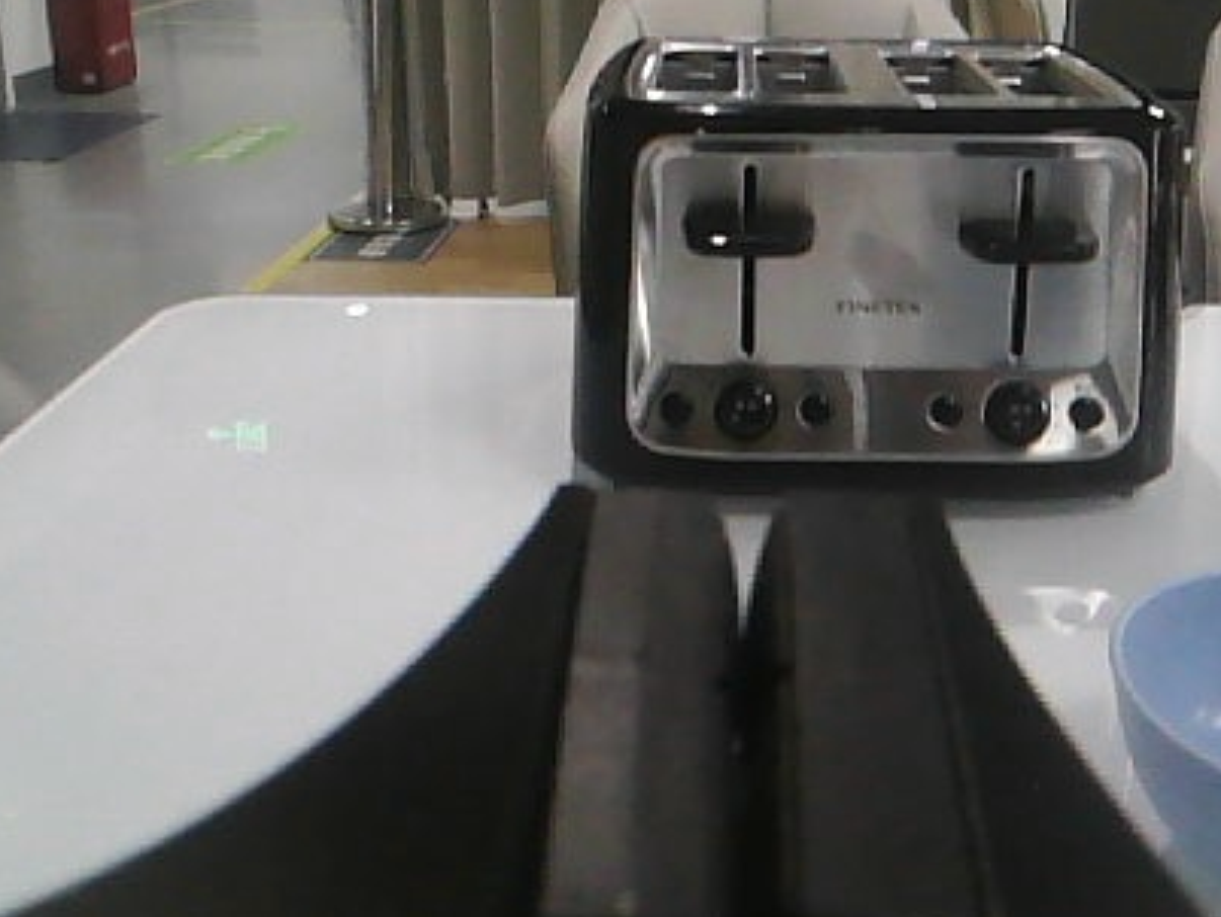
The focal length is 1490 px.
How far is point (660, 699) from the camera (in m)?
0.088
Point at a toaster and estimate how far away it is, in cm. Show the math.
Position in the image: (879, 259)
Edge pixels: (582, 262), (1178, 270)
Span in the image = sqrt((1178 - 582)**2 + (270 - 262)**2) = 596 px
Real span ~ 25.2 cm
Depth = focal length * real span / span in the image = 1490 * 25.2 / 596 = 63.0 cm
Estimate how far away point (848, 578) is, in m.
0.102
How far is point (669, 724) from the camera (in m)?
0.086
